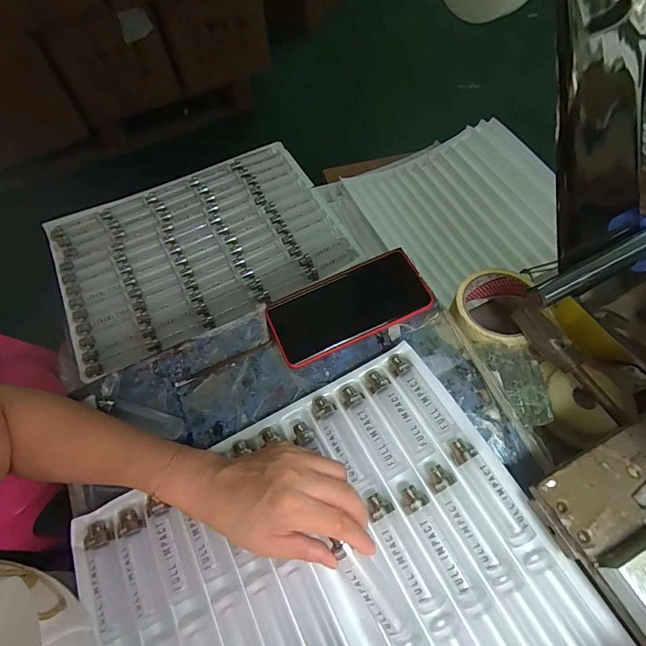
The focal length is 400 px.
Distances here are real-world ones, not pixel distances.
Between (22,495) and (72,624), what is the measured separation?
1.933 feet

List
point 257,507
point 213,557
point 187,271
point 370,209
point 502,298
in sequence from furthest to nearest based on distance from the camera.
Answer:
point 370,209
point 187,271
point 502,298
point 213,557
point 257,507

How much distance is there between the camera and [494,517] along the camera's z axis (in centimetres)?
31.5

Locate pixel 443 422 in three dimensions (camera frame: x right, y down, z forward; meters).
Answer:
(0.102, 0.085, 0.341)

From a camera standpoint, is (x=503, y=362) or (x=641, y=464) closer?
(x=641, y=464)

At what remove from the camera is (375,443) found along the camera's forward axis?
1.108 ft

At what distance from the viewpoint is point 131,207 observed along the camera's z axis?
74.1cm

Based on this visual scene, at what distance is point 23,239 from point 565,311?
1964mm

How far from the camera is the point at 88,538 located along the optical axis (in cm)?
32.6

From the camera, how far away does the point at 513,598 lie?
286 mm

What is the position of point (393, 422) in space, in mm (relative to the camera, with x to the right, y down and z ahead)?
(61, 86, 345)

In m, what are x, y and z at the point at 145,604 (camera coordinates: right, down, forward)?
(-0.136, 0.215, 0.306)

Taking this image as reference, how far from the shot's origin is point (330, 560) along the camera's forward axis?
0.289 meters

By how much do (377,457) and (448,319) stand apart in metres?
0.154

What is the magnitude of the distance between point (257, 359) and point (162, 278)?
341 millimetres

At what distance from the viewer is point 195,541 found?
1.039ft

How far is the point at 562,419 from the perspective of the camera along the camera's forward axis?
1.325 feet

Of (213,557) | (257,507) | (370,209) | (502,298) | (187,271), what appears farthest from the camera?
(370,209)

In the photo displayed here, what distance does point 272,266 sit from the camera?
2.170 feet

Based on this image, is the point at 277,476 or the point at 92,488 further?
the point at 92,488

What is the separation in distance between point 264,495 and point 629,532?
0.243 metres

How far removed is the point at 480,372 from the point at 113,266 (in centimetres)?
59.4
